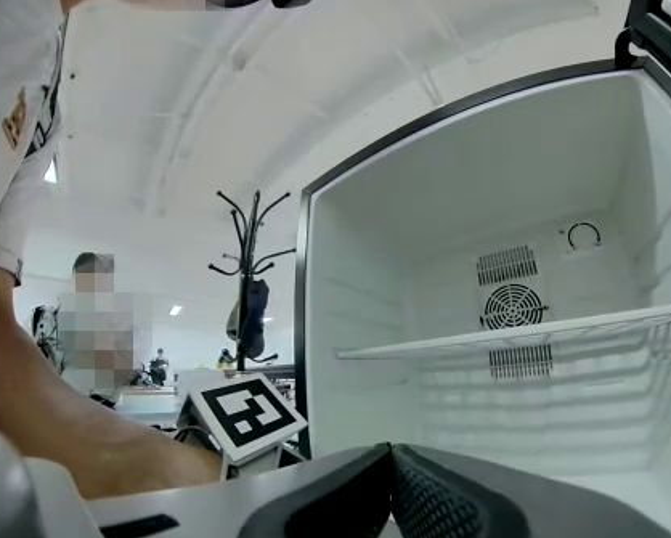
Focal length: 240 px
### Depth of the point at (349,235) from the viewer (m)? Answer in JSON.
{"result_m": 0.386}

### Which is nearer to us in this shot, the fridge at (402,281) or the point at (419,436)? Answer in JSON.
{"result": "point at (419,436)"}

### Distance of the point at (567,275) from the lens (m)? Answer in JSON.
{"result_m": 0.264}

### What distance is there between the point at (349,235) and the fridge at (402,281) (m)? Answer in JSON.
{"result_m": 0.148}

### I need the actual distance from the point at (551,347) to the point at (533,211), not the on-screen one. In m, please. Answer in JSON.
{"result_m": 0.210}

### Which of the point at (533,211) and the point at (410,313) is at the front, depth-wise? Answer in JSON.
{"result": "point at (533,211)"}

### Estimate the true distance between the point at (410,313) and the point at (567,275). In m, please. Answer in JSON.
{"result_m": 0.281}

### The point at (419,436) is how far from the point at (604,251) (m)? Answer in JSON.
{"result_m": 0.436}

